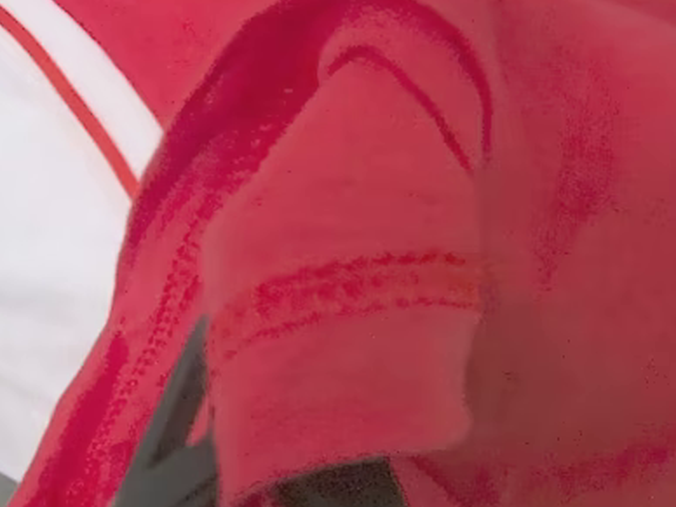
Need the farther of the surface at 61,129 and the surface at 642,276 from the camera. the surface at 61,129
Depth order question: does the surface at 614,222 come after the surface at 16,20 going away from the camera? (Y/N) N
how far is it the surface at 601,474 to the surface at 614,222 4.6cm
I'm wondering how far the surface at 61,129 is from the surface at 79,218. 2.2cm
